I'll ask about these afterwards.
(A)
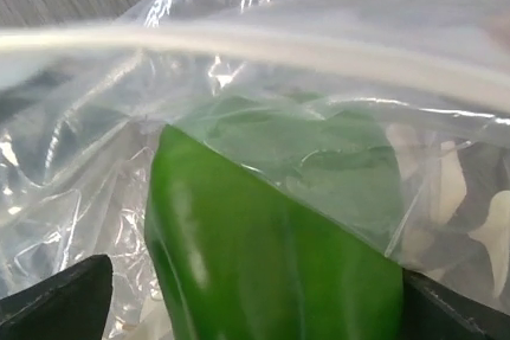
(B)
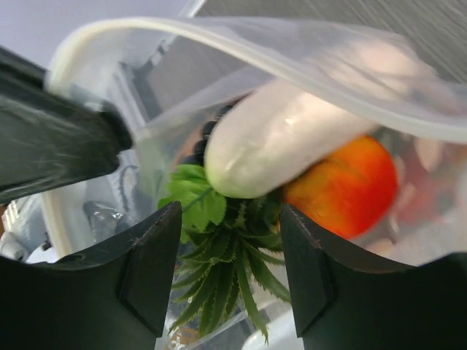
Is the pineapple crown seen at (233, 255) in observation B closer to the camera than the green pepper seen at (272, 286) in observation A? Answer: No
